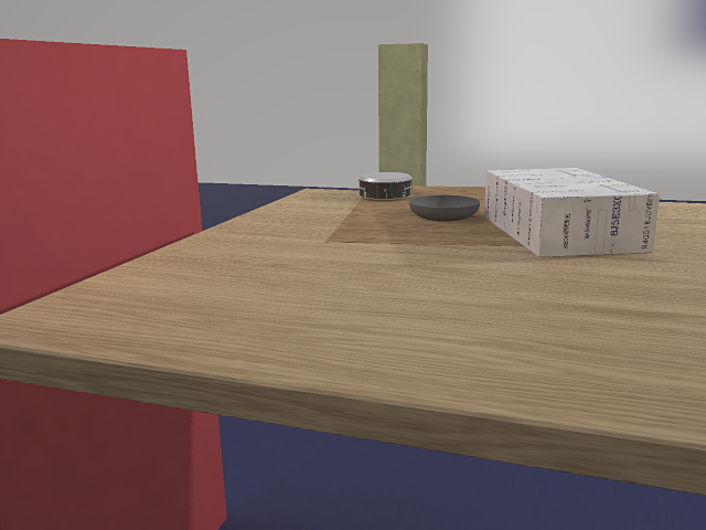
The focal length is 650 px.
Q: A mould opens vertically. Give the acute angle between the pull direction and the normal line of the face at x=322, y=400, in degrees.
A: 89°
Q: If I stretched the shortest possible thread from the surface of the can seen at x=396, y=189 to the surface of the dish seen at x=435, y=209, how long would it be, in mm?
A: 84 millimetres
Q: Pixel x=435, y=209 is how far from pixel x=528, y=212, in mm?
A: 162 millimetres
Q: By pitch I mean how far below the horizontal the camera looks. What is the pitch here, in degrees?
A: 16°
